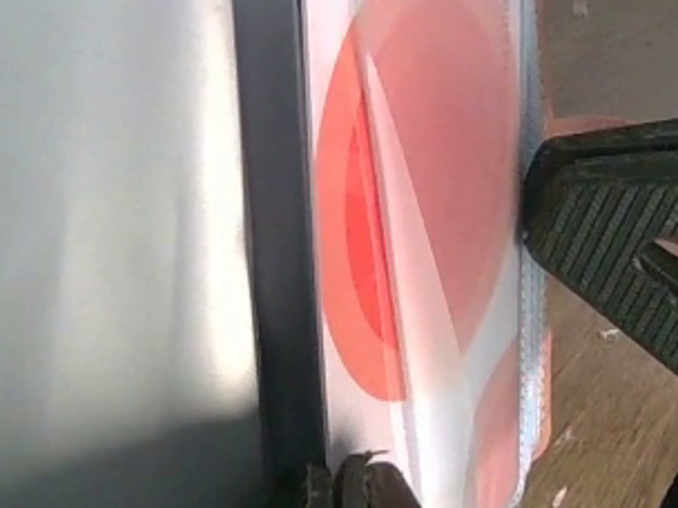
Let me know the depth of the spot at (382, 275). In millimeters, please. 97
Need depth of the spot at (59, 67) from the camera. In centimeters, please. 6.6
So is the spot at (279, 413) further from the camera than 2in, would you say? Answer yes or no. yes
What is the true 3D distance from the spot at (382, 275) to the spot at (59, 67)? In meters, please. 0.044
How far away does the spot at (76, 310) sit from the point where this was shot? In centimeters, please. 7.0
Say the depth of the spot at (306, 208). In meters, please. 0.085
